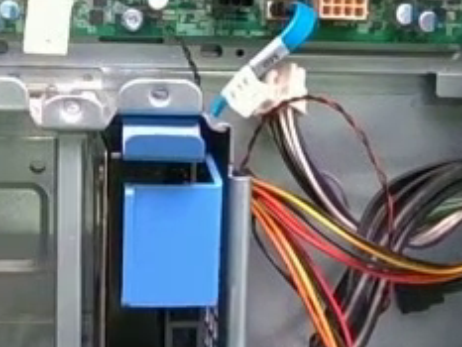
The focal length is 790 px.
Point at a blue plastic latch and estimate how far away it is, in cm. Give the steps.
Pixel: (169, 266)
Endpoints: (172, 185), (172, 306)
Apparent size = 306 - 185 = 121 px
Physical size: about 2.6 cm
Distance = focal length * physical size / apparent size = 790 * 2.6 / 121 = 17.0 cm
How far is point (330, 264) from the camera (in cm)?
30.8
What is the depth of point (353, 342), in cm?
26.2
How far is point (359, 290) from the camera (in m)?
0.267
